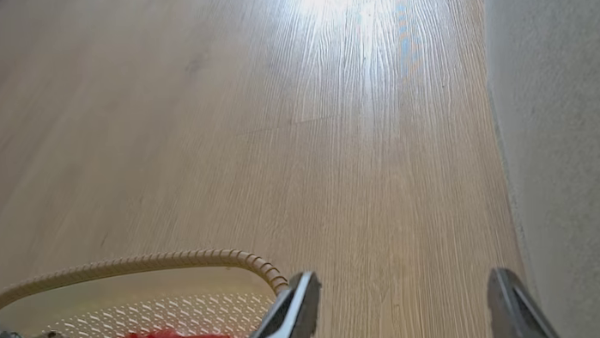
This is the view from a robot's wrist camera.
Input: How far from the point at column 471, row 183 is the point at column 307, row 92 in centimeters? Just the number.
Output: 31.7
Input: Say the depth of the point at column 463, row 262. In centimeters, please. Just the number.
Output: 40.4
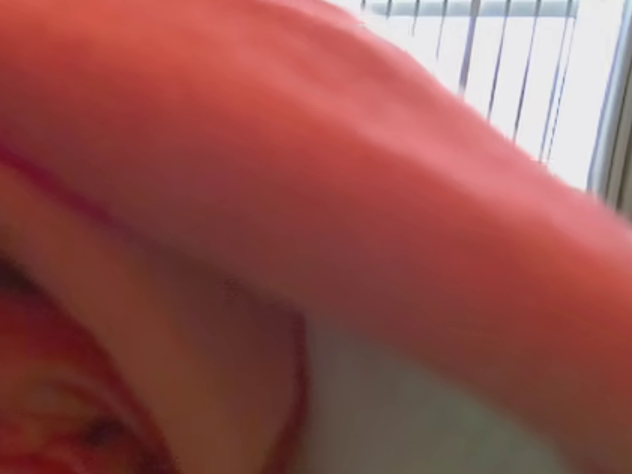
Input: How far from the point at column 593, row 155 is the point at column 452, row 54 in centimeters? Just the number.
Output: 71.2
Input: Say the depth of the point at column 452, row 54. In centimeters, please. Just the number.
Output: 369.8
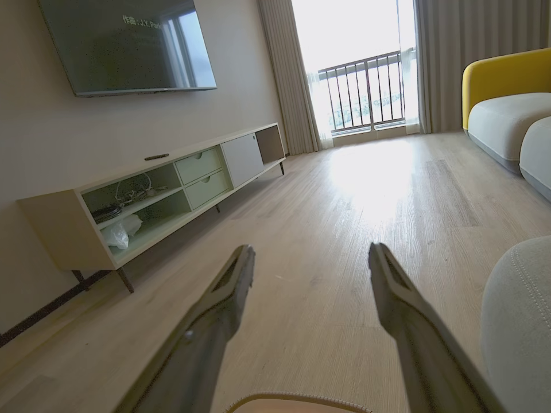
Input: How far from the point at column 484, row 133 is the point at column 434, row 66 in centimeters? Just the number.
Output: 156.7
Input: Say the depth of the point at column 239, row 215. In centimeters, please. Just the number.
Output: 200.3
